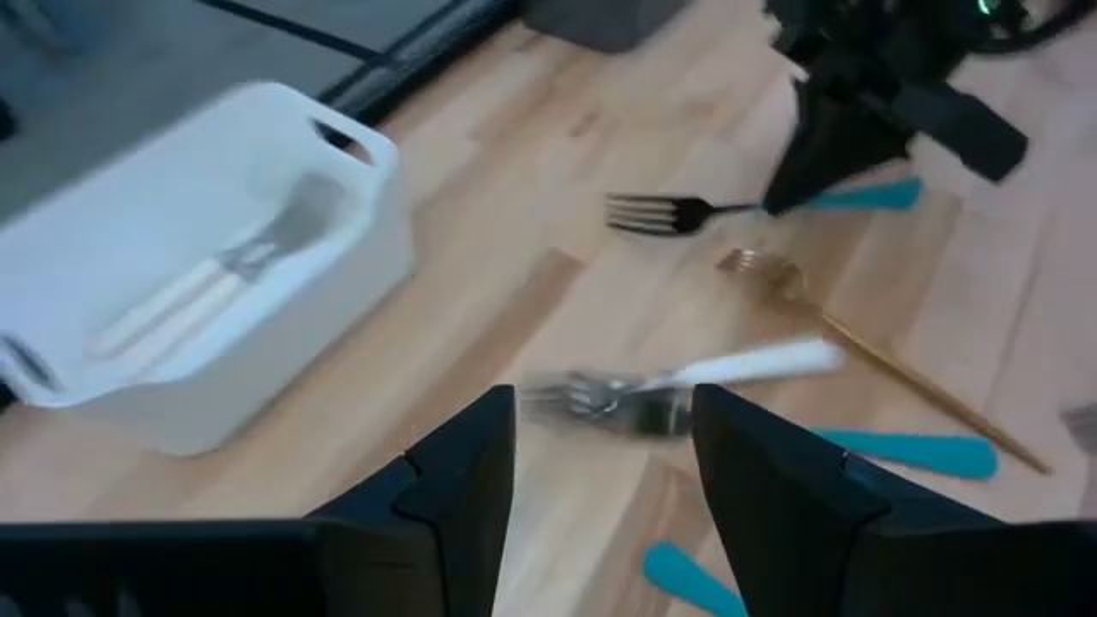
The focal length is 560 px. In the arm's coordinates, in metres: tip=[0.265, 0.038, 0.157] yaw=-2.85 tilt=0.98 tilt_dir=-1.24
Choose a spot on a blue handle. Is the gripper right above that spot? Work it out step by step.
Blue handle: at (676, 575)
Going straight down, the gripper lands at: (596, 580)
Gap right in the picture ≈ 0.034 m
Gap up in the picture ≈ 0.002 m
Picture right, in the arm's axes = (cos(yaw), sin(yaw)) = (cos(-2.85), sin(-2.85)) = (-0.958, -0.287)
Picture up, in the arm's axes = (-sin(yaw), cos(yaw)) = (0.287, -0.958)
Move = gap right × picture right + gap up × picture up = 0.034 × (-0.958, -0.287) + 0.002 × (0.287, -0.958) = (-0.032, -0.012) m
Goal = tip + move = (0.265, 0.038) + (-0.032, -0.012) = (0.233, 0.026) m
Length of the move = √((-0.032)² + (-0.012)²) = 0.034 m
Lined up (within 0.02 m)? 0.034 ≥ 0.02, so no
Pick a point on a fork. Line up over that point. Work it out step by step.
Fork: at (653, 215)
Going straight down, the gripper lands at: (596, 580)
Gap right in the picture ≈ 0.046 m
Gap up in the picture ≈ 0.220 m
Picture right, in the arm's axes = (cos(yaw), sin(yaw)) = (cos(-2.85), sin(-2.85)) = (-0.958, -0.287)
Picture up, in the arm's axes = (-sin(yaw), cos(yaw)) = (0.287, -0.958)
Move = gap right × picture right + gap up × picture up = 0.046 × (-0.958, -0.287) + 0.220 × (0.287, -0.958) = (0.019, -0.224) m
Goal = tip + move = (0.265, 0.038) + (0.019, -0.224) = (0.284, -0.186) m
Length of the move = √(0.019² + (-0.224)²) = 0.225 m
Lined up before moving (within 0.02 m)? 0.225 ≥ 0.02, so no
